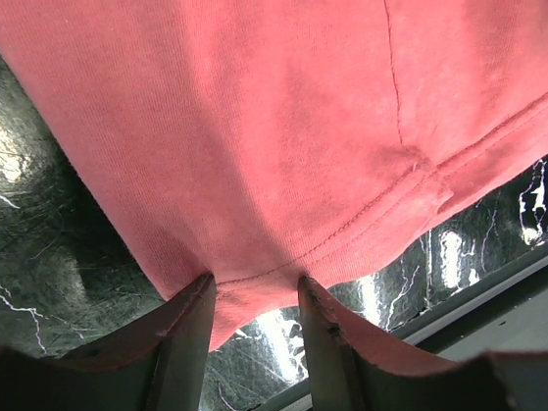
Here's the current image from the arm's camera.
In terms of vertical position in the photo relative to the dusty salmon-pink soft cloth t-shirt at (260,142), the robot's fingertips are further down.
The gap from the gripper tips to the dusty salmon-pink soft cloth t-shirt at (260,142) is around 6 centimetres.
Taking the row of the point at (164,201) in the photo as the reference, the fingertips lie below it.
